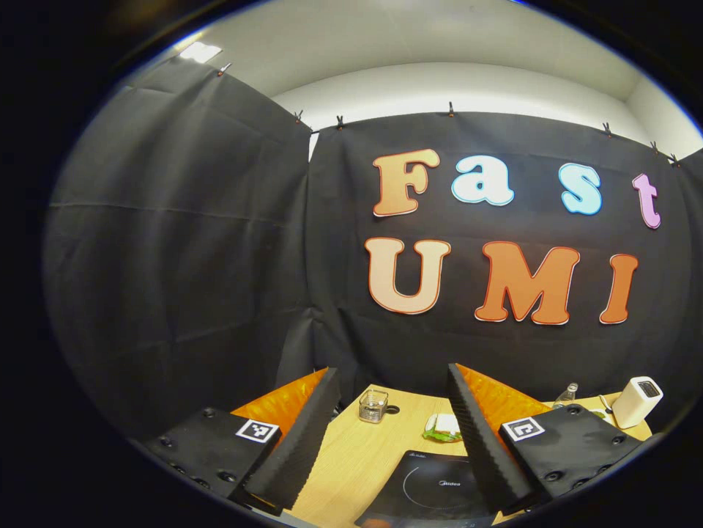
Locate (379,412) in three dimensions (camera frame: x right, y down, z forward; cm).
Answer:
(6.6, 52.8, 59.7)

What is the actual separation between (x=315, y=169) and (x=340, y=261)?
1.656 ft

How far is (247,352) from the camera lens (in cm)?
69.5

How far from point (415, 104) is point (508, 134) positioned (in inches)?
18.29

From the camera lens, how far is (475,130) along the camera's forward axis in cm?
71.6

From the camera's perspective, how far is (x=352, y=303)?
1.028 m

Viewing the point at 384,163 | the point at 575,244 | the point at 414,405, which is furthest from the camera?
the point at 384,163

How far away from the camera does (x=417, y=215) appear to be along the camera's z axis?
86.4 centimetres

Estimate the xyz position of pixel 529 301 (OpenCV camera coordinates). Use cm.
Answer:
(60.0, 15.0, 62.4)

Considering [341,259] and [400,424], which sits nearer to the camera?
[400,424]

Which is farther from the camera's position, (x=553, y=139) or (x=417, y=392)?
(x=417, y=392)

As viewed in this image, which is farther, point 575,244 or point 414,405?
point 414,405

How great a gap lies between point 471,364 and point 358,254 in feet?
2.274

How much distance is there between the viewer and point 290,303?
0.918 m

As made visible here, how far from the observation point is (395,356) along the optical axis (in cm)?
91.4

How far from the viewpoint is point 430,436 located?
493 millimetres

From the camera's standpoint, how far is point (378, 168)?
0.941 metres

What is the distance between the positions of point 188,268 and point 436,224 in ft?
2.752

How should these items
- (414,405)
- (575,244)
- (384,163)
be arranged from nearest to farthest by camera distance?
1. (575,244)
2. (414,405)
3. (384,163)

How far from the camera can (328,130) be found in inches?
39.46

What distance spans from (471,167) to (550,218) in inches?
14.70

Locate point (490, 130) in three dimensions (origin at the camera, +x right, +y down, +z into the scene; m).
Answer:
(0.534, -0.626, 0.683)

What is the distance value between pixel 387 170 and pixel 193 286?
0.872m
